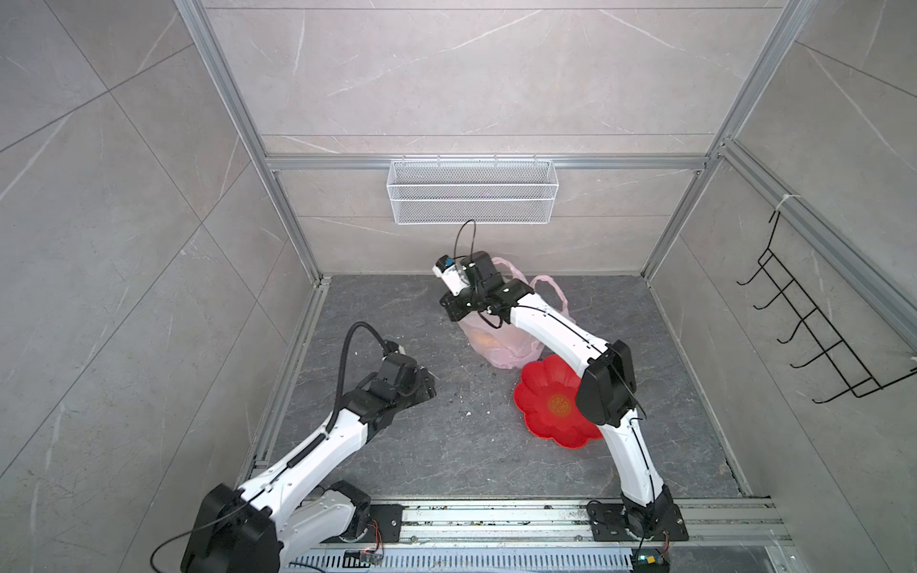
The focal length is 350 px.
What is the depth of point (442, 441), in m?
0.865
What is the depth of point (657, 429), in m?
0.888
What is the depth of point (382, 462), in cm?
83.3
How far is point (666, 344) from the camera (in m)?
1.060
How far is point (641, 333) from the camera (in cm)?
108.5
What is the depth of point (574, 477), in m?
0.814
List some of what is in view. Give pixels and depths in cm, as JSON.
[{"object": "aluminium mounting rail", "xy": [711, 524], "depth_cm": 76.5}, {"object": "black wire hook rack", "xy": [804, 311], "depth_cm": 71.1}]
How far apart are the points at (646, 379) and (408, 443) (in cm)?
67.5
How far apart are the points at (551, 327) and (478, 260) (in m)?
0.199
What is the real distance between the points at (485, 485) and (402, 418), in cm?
26.5
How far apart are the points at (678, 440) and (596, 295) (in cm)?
49.0
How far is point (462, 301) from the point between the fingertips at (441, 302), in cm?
12.3
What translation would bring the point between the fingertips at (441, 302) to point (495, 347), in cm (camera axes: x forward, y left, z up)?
7.3, -14.9, -12.6
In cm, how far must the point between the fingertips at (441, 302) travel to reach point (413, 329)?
21.5
